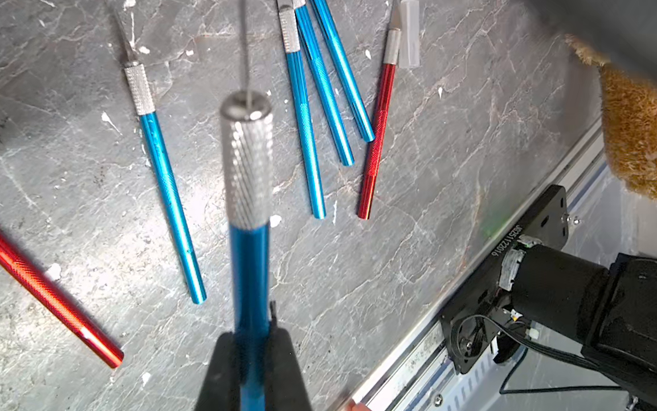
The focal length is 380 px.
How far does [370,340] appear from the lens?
0.302 meters

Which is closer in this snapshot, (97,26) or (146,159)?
(97,26)

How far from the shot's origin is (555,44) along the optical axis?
0.384 meters

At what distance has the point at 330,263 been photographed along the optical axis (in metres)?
0.256

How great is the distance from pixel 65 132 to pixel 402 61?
0.642 ft

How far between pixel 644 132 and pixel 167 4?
40.9cm

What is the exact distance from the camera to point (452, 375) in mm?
383

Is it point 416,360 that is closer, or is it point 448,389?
point 416,360

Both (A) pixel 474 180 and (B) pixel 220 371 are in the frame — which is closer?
(B) pixel 220 371

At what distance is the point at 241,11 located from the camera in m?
0.170

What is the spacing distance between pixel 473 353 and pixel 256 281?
0.343 meters

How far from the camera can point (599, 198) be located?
52.5 cm

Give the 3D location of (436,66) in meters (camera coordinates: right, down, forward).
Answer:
(0.073, -0.093, 0.278)

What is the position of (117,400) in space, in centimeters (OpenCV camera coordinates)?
(-10.1, 8.7, 18.2)

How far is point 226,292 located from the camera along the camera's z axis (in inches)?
8.19

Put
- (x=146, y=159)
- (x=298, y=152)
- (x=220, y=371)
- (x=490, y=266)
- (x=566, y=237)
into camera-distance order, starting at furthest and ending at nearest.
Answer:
(x=566, y=237) → (x=490, y=266) → (x=298, y=152) → (x=146, y=159) → (x=220, y=371)

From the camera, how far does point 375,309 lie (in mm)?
298

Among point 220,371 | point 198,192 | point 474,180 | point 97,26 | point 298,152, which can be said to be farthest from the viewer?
point 474,180

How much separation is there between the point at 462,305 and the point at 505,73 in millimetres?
182

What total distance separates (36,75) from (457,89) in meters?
0.273

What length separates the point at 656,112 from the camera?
1.239 ft

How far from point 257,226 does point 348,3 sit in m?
0.182

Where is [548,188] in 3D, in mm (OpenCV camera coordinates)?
(211, -20, 433)
